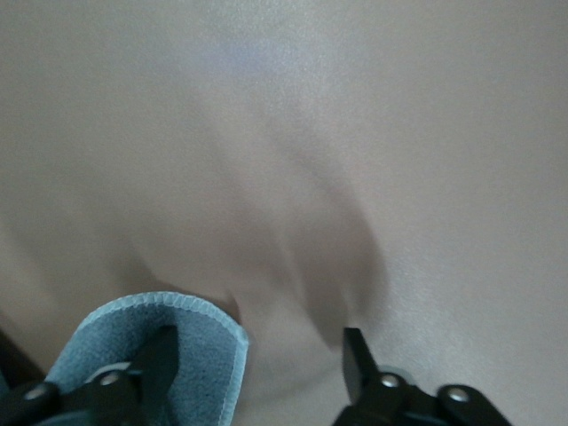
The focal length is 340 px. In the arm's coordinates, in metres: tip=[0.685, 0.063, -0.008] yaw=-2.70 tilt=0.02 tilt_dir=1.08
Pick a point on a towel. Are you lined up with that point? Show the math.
Towel: pixel (214, 342)
Spot straight below the gripper: (263, 339)
Gap right in the picture ≈ -0.021 m
Gap up in the picture ≈ 0.005 m
Picture right, in the arm's axes = (cos(yaw), sin(yaw)) = (cos(-2.70), sin(-2.70)) = (-0.904, -0.427)
Picture up, in the arm's axes = (-sin(yaw), cos(yaw)) = (0.427, -0.904)
Move = gap right × picture right + gap up × picture up = -0.021 × (-0.904, -0.427) + 0.005 × (0.427, -0.904) = (0.021, 0.004) m
New position = tip + move = (0.685, 0.063) + (0.021, 0.004) = (0.706, 0.067) m
Distance to move = √(0.021² + 0.004²) = 0.021 m
Lined up (within 0.02 m)? 0.021 ≥ 0.02, so no
